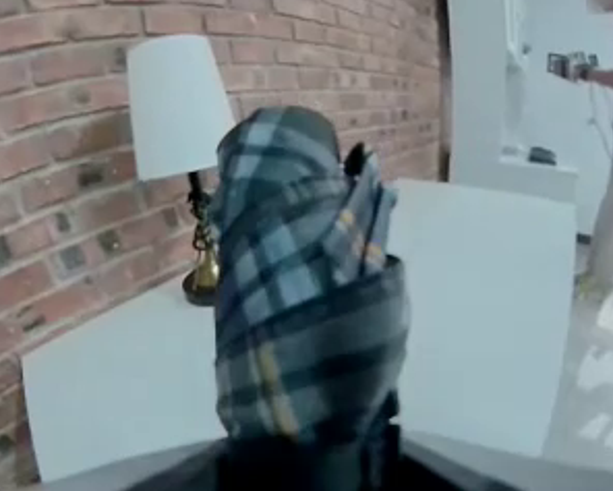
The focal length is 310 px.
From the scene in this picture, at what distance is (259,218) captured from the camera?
0.09 m

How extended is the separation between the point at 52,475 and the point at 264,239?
0.35m

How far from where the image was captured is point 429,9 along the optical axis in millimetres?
1166

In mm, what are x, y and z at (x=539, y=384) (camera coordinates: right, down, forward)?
(252, 143, 271)

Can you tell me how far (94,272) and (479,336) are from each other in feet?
1.90

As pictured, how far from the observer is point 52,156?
376mm

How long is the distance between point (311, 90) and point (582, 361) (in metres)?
1.56

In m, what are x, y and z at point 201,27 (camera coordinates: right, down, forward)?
(-0.188, -0.407, 0.508)

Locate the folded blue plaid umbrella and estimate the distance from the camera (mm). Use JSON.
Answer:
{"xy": [301, 299], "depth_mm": 78}

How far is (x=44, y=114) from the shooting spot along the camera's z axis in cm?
35.5

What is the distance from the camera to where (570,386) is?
3.230ft

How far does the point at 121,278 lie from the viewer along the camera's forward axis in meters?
0.49

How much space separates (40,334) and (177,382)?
28.3 centimetres

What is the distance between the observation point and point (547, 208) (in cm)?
75.6

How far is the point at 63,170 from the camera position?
0.39 m

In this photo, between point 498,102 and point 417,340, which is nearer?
point 417,340

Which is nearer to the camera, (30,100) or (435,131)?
(30,100)

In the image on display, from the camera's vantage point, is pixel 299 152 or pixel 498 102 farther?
pixel 498 102
